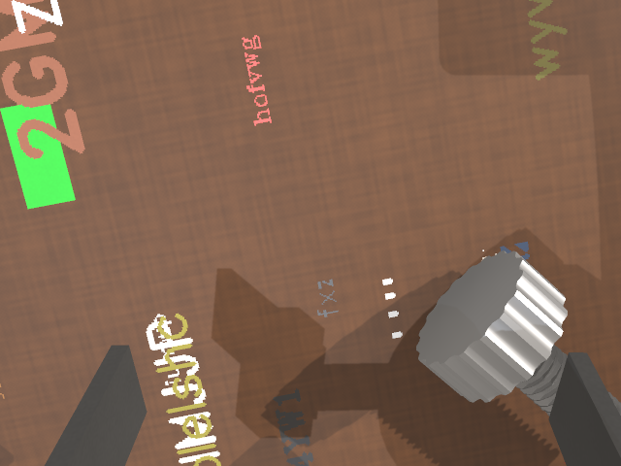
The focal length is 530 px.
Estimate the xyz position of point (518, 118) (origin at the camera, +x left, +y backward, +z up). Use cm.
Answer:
(-6.0, -15.1, 3.3)

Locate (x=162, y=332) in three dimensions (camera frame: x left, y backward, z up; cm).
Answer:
(4.4, -16.1, -3.0)

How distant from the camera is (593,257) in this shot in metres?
0.157

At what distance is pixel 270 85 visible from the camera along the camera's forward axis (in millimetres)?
150

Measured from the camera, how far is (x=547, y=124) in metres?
0.151

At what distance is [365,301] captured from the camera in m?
0.159

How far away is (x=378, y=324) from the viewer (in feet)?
0.526

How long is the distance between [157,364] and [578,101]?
5.75 inches

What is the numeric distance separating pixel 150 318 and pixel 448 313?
0.087m

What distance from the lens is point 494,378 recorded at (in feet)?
0.407

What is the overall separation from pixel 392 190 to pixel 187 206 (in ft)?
0.195

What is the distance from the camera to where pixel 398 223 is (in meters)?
0.156

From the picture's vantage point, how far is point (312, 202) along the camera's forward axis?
0.155 meters

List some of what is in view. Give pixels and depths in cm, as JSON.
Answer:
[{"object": "bolt", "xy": [508, 341], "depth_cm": 12.2}]

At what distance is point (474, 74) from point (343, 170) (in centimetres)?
4.6
